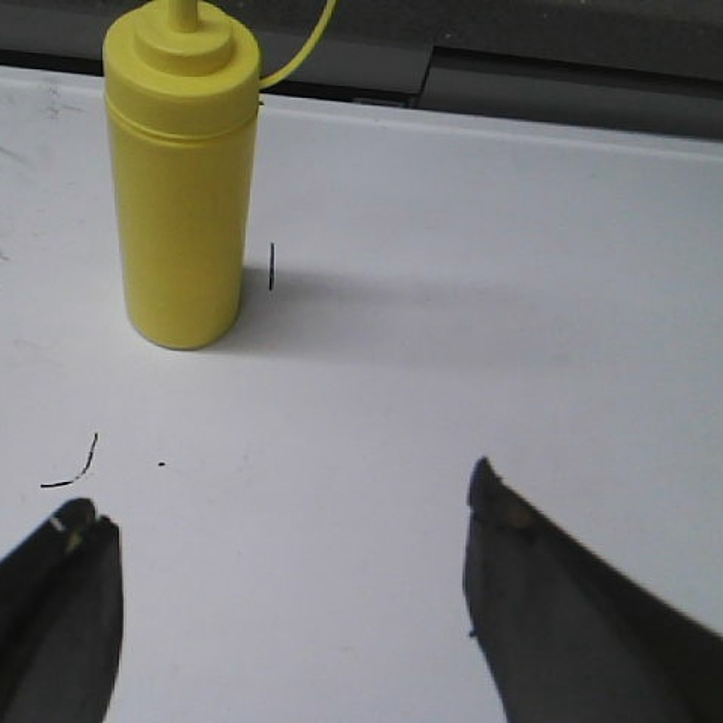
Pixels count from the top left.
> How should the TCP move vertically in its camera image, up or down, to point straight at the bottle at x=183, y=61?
up
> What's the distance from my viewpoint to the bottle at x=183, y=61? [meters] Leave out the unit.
0.269
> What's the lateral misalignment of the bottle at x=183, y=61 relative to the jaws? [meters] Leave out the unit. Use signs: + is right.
-0.037
